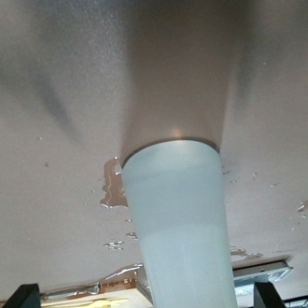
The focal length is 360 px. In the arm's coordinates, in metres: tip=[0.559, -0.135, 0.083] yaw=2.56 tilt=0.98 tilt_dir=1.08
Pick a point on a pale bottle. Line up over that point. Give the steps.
Pale bottle: at (177, 238)
Spot straight below the gripper: (129, 119)
Offset right in the picture ≈ 0.019 m
Offset up in the picture ≈ -0.035 m
Picture right, in the arm's axes = (cos(yaw), sin(yaw)) = (cos(2.56), sin(2.56)) = (-0.836, 0.549)
Picture up, in the arm's axes = (-sin(yaw), cos(yaw)) = (-0.549, -0.836)
Move = offset right · picture right + offset up · picture up = 0.019 · (-0.836, 0.549) + (-0.035) · (-0.549, -0.836) = (0.003, 0.040) m
New position = tip + move = (0.559, -0.135) + (0.003, 0.040) = (0.562, -0.095) m
Distance to move = √(0.003² + 0.040²) = 0.040 m
Lined up before the move (within 0.02 m)? 0.040 ≥ 0.02, so no
